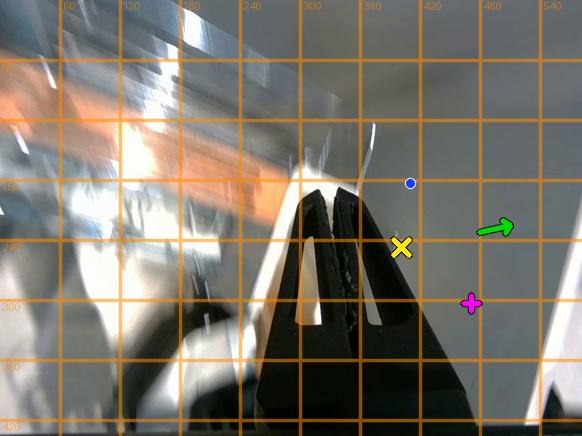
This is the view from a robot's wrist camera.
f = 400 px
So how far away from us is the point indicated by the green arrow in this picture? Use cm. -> About 27.4 cm from the camera.
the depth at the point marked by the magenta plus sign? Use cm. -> About 27.8 cm.
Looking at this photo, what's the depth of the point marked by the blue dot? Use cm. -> I'd say 38.2 cm.
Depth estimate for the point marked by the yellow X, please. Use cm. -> The depth is 36.1 cm.
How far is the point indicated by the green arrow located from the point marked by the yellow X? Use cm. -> About 10.4 cm, straight-line.
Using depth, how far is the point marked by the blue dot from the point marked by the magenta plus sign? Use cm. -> Close to 14.2 cm.
